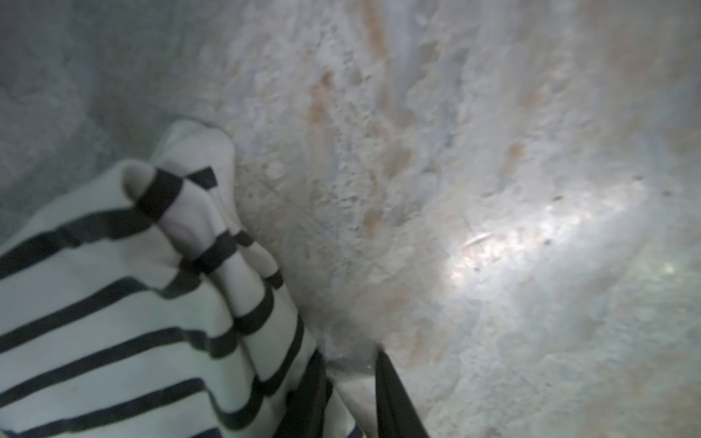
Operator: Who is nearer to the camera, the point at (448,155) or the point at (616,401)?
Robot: point at (448,155)
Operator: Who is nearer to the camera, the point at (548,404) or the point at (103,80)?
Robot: point at (103,80)
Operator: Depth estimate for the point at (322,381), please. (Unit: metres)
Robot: 0.082
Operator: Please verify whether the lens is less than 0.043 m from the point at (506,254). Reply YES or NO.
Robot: NO
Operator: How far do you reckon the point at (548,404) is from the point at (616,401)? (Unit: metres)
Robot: 0.022
